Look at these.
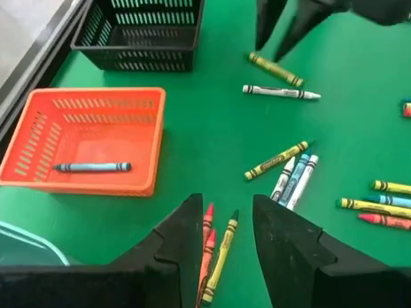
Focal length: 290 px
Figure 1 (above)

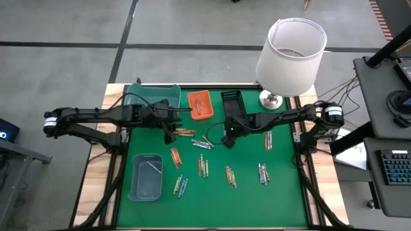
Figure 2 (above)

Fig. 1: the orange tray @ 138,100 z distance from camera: 313mm
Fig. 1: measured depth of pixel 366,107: 335mm
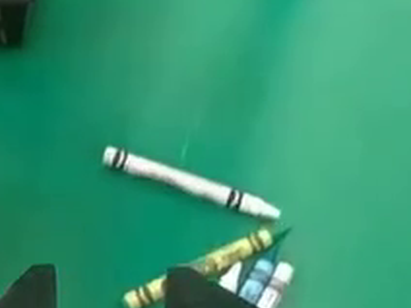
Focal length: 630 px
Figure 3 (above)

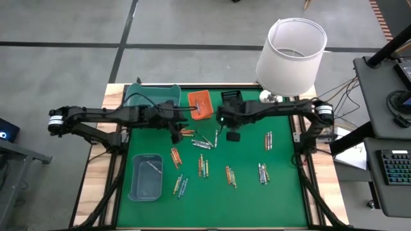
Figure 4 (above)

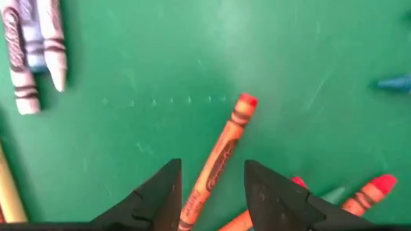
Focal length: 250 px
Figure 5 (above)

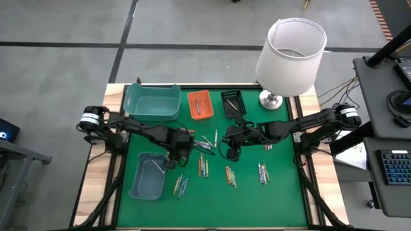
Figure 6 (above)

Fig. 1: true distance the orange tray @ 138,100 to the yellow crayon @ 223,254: 183mm
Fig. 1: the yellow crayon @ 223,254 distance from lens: 270mm
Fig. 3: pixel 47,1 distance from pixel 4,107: 84mm
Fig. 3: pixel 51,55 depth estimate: 361mm
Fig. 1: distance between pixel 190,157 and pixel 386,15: 217mm
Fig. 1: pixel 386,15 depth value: 208mm
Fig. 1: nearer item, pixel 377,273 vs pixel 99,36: pixel 377,273
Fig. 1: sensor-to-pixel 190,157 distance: 326mm
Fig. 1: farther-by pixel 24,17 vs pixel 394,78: 1537mm
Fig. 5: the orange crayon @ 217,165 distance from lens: 122mm
